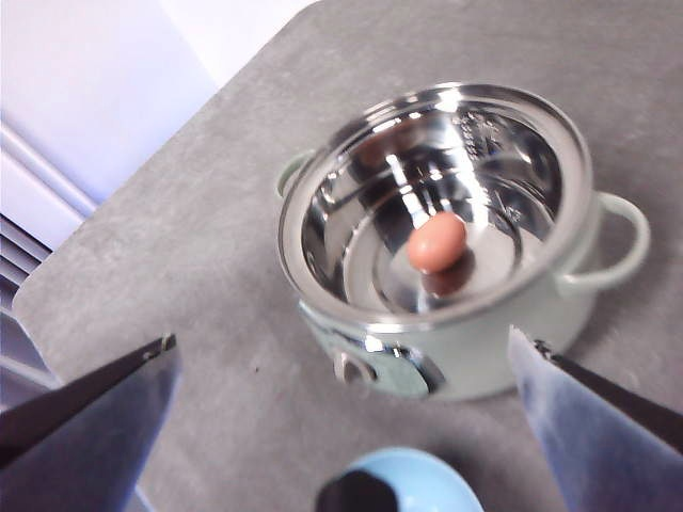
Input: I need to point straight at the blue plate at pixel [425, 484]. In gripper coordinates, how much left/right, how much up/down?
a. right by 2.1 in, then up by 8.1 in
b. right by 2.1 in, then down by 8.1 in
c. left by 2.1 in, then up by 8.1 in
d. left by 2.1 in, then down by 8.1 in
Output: b
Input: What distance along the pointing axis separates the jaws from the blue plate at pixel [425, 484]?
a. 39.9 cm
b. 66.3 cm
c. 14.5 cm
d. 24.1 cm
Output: c
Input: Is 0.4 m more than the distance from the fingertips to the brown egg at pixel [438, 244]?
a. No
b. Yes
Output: b
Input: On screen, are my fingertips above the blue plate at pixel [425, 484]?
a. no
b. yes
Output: b
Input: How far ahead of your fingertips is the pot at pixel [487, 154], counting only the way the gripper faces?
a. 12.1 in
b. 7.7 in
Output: a
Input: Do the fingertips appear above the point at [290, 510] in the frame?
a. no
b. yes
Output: b
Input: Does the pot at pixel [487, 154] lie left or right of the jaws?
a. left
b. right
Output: b
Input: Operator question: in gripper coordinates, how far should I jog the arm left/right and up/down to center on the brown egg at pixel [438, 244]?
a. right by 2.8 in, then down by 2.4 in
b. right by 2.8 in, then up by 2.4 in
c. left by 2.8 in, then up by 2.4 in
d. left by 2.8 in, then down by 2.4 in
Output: a
